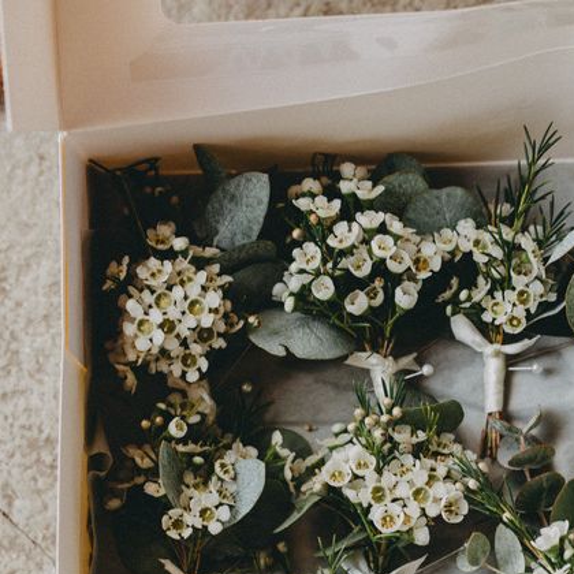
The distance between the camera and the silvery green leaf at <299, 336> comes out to 26 inches.
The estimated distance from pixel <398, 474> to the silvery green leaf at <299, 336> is 3 inches.
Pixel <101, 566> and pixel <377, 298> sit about 6 inches from each other.
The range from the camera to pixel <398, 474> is 26 inches.
